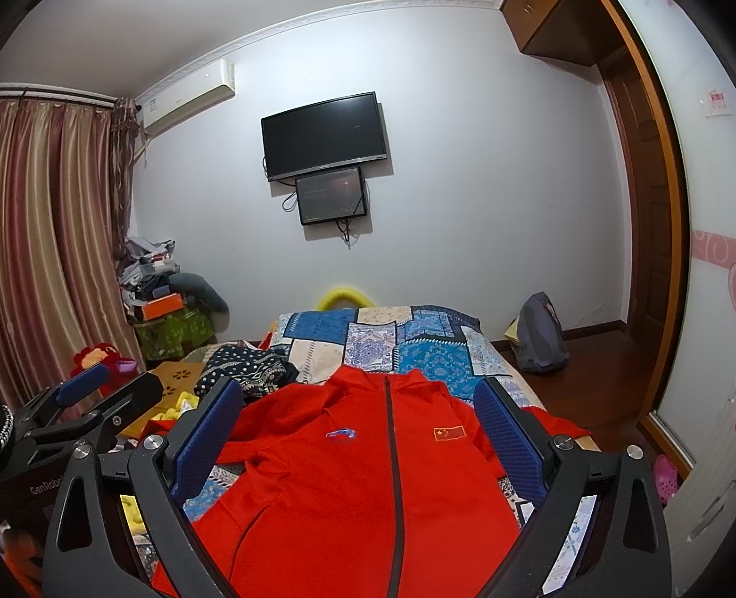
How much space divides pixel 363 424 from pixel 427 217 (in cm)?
136.8

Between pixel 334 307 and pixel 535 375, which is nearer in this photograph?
pixel 535 375

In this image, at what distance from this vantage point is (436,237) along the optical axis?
164.5cm

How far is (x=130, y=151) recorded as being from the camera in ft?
5.124

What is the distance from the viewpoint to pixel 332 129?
1.471 m

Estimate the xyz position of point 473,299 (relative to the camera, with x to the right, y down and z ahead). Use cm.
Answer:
(65.8, -0.1, 171.8)

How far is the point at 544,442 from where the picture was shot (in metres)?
0.069

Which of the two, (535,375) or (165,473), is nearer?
(165,473)

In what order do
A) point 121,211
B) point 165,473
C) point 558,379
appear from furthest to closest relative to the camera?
point 121,211, point 558,379, point 165,473

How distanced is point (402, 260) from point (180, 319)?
143.9 centimetres

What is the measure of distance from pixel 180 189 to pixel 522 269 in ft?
8.016

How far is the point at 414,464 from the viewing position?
394 millimetres

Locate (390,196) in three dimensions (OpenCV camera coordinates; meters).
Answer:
(0.135, -0.598, 1.610)

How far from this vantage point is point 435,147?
1504mm

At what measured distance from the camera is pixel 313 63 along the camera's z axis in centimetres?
140.4

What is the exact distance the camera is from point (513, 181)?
150.1cm

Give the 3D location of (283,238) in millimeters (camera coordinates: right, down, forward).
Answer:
(-529, -382, 1740)

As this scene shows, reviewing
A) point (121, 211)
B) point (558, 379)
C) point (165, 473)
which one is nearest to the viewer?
point (165, 473)

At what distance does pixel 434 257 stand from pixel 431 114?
0.887 meters

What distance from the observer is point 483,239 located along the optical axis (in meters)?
1.615

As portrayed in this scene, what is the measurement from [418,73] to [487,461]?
193.1 cm

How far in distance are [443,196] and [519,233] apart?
1.736ft

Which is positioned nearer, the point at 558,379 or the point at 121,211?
the point at 558,379
